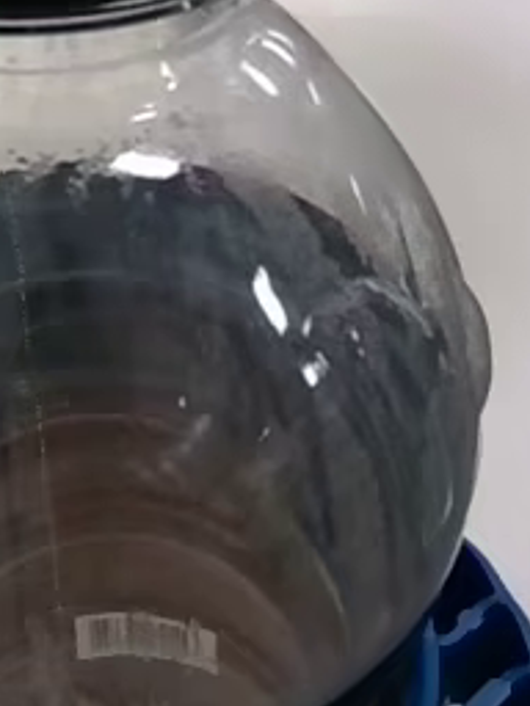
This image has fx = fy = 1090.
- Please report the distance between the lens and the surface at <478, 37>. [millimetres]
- About 480 mm.
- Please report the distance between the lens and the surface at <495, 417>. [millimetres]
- About 290 mm.
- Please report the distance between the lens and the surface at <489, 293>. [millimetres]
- About 332 mm.
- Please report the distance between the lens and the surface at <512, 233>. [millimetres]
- About 359 mm.
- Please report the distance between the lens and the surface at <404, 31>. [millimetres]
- About 479 mm.
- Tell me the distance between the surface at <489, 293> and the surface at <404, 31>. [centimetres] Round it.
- Around 19 cm, point to point.
